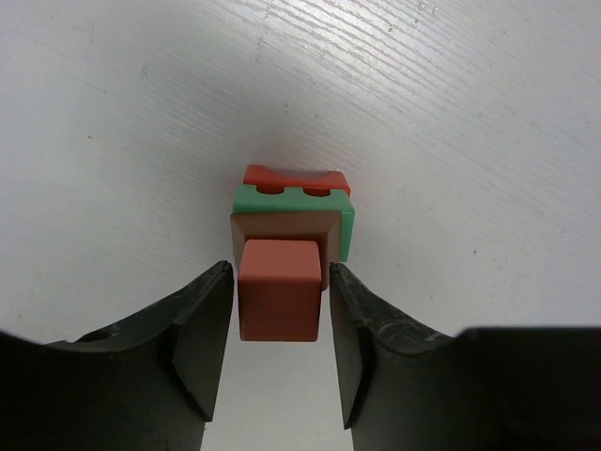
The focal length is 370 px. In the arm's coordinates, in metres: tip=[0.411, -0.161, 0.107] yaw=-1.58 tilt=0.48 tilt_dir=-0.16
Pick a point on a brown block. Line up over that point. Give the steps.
Brown block: at (280, 272)
Going straight down, the gripper lands at: (280, 270)
Offset right in the picture ≈ -0.001 m
Offset up in the picture ≈ 0.009 m
Picture right, in the arm's axes = (cos(yaw), sin(yaw)) = (cos(-1.58), sin(-1.58)) = (-0.009, -1.000)
Picture up, in the arm's axes = (-sin(yaw), cos(yaw)) = (1.000, -0.009)
Move = offset right · picture right + offset up · picture up = -0.001 · (-0.009, -1.000) + 0.009 · (1.000, -0.009) = (0.009, 0.001) m
New position = tip + move = (0.411, -0.161) + (0.009, 0.001) = (0.420, -0.160) m
Length of the move = √(0.009² + 0.001²) = 0.009 m
Lined up before moving (within 0.02 m)? 0.009 < 0.02, so yes
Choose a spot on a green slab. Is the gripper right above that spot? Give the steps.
Green slab: at (249, 201)
Going straight down, the gripper lands at: (280, 270)
Offset right in the picture ≈ -0.013 m
Offset up in the picture ≈ 0.017 m
Picture right, in the arm's axes = (cos(yaw), sin(yaw)) = (cos(-1.58), sin(-1.58)) = (-0.009, -1.000)
Picture up, in the arm's axes = (-sin(yaw), cos(yaw)) = (1.000, -0.009)
Move = offset right · picture right + offset up · picture up = -0.013 · (-0.009, -1.000) + 0.017 · (1.000, -0.009) = (0.017, 0.013) m
New position = tip + move = (0.411, -0.161) + (0.017, 0.013) = (0.428, -0.148) m
Length of the move = √(0.017² + 0.013²) = 0.021 m
Lined up (within 0.02 m)? 0.021 ≥ 0.02, so no
